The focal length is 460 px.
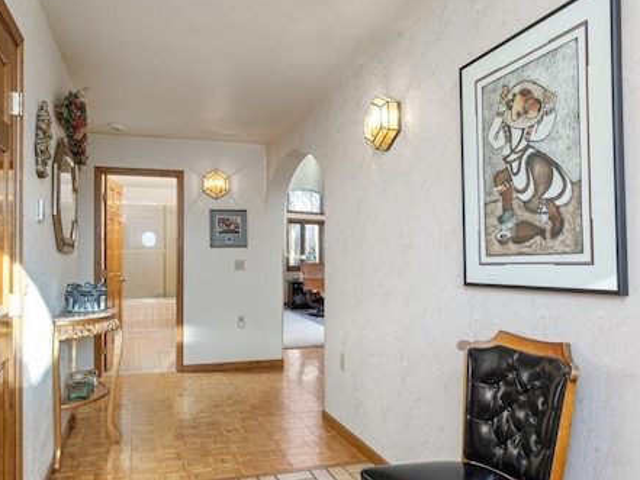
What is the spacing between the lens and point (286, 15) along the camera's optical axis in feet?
7.91

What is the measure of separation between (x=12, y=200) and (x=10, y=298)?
0.37 metres

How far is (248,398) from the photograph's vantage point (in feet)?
12.8

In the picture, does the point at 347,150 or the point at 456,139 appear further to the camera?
the point at 347,150

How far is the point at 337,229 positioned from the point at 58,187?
6.15 feet

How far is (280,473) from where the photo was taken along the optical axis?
8.37ft

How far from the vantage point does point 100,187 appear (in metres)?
4.45

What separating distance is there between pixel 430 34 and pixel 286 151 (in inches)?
87.4

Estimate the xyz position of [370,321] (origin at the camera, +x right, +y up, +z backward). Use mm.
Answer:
(306, -510, -2917)

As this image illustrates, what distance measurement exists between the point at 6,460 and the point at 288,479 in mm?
1437

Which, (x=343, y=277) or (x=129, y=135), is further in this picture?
(x=129, y=135)

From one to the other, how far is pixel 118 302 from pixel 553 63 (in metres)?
4.81

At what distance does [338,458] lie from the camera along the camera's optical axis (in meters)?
2.79

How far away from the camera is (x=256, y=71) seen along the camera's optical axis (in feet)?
10.2

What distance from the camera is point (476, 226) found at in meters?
2.03

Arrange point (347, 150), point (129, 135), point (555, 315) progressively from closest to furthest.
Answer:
point (555, 315) → point (347, 150) → point (129, 135)

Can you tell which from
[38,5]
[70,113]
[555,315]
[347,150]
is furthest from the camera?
[347,150]

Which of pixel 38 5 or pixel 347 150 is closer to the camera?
pixel 38 5

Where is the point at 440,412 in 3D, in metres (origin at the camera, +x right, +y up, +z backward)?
(0.56, -0.82, -2.23)

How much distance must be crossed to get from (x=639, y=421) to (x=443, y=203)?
1.14 m

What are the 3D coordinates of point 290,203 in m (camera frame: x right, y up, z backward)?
(-0.68, 0.80, -10.40)

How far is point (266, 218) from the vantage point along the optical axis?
5059 mm

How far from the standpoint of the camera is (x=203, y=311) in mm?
4818
